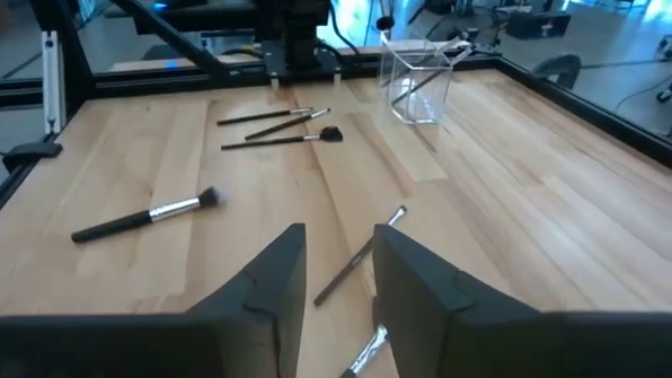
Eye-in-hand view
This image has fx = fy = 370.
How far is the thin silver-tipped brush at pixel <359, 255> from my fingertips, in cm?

21.0 cm from the fingertips.

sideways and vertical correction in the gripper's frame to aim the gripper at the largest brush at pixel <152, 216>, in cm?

Go 15.7 cm left and 9.9 cm down.

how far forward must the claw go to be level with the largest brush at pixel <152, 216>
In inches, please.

Around 8.4 in to go.

